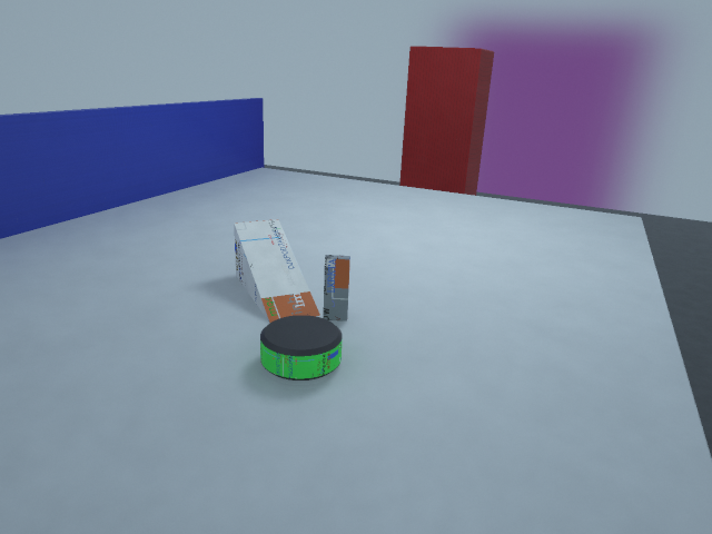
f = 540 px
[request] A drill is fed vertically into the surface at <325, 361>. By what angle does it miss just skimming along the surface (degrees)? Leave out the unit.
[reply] 0
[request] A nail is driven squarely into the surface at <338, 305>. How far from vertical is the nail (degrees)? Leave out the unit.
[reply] 90
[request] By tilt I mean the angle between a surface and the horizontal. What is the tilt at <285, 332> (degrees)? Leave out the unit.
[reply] 0
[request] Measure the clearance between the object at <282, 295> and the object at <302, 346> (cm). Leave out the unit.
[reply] 5.2
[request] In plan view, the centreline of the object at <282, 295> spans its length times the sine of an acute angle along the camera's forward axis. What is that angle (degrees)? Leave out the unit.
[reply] 64
